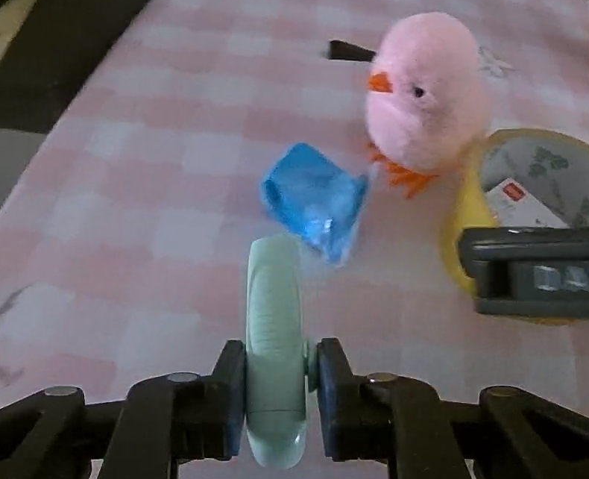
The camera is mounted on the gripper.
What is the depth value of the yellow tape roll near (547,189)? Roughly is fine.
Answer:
26 cm
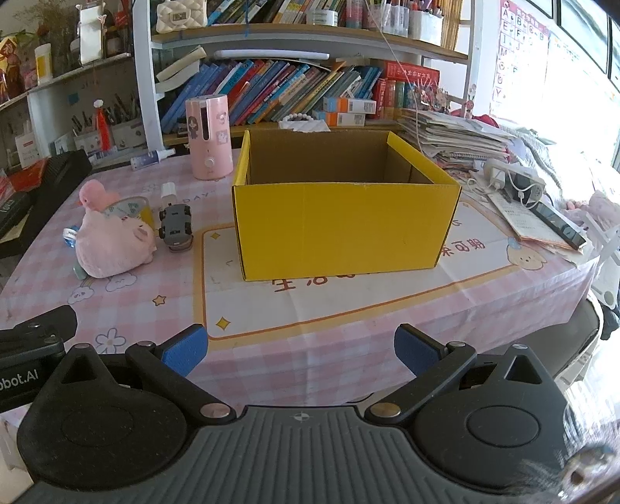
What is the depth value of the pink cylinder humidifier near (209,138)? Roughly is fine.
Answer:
48 cm
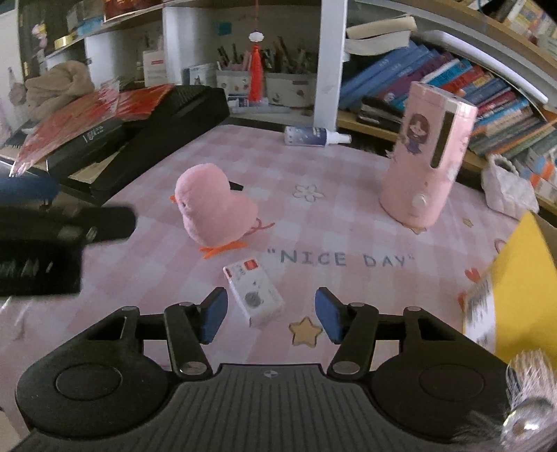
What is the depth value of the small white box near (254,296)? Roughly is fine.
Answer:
19 cm
